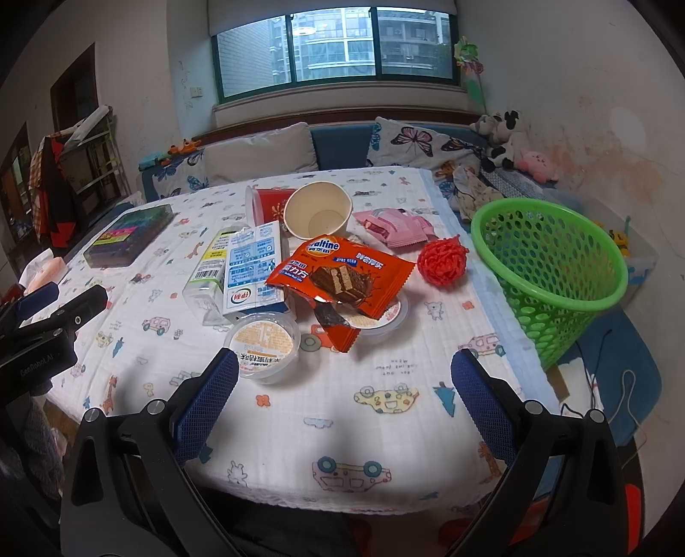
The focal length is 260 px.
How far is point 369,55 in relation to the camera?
1.571m

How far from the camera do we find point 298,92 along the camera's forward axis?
1.661m

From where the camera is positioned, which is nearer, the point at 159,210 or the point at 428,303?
the point at 428,303

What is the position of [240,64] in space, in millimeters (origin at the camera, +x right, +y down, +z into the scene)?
(-892, -1818, 1585)

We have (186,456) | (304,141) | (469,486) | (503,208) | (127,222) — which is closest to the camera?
(186,456)

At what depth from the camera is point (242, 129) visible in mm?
1473

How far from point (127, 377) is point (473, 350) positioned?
0.371 m

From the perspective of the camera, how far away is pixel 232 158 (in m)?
1.190

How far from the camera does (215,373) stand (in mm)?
86

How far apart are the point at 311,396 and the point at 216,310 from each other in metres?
0.138

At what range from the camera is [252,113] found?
5.705ft

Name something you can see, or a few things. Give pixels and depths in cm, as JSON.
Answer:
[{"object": "orange Ovaltine wrapper", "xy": [343, 274], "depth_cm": 22.6}, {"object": "green basket", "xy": [552, 262], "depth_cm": 40.0}, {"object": "milk carton", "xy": [255, 270], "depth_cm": 25.5}, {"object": "red plastic cup", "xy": [268, 204], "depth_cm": 35.6}, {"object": "round plastic lid", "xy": [385, 319], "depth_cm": 21.6}, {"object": "colourful plastic case", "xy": [126, 234], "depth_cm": 42.6}]

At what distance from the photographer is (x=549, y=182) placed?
0.906m

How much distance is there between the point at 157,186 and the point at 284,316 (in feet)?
5.446

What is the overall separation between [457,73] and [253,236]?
7.699ft

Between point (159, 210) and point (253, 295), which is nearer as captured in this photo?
point (253, 295)

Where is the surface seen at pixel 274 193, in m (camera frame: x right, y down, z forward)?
(-0.104, -0.123, 0.368)

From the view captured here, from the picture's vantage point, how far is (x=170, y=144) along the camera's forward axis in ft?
4.427
